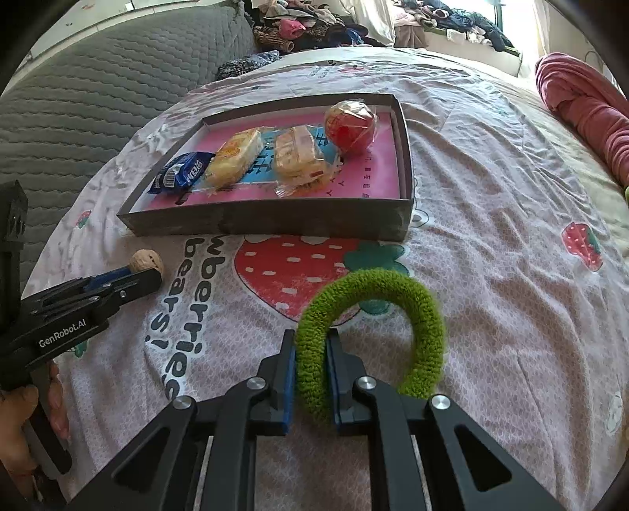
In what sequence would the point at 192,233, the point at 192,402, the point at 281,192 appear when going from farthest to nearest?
the point at 192,233
the point at 281,192
the point at 192,402

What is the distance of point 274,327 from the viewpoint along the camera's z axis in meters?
0.14

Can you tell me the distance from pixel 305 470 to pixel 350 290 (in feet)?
0.30

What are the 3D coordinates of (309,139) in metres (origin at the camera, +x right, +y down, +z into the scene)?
(-0.002, -0.121, 0.192)

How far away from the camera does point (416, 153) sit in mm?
212

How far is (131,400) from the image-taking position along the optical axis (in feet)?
0.39

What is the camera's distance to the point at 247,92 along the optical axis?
0.43 metres

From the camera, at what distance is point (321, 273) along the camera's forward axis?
0.16m

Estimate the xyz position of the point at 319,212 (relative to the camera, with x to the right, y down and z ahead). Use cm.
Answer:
(0.4, -4.1, 15.8)

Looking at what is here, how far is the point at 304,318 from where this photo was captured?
0.11 metres

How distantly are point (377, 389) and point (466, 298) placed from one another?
9.0cm

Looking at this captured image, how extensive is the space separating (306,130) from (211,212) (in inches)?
4.77

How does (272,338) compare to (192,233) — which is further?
(192,233)

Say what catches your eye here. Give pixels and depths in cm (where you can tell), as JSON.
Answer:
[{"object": "green fuzzy ring", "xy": [416, 310]}, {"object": "strawberry bedspread", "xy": [491, 204], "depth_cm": 15.6}, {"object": "red wrapped ball", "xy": [349, 124], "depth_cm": 17.7}]

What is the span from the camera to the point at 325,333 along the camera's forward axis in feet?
0.35

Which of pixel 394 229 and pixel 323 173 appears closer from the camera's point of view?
pixel 394 229

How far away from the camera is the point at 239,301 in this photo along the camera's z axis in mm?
155

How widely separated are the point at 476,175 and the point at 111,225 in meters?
0.46
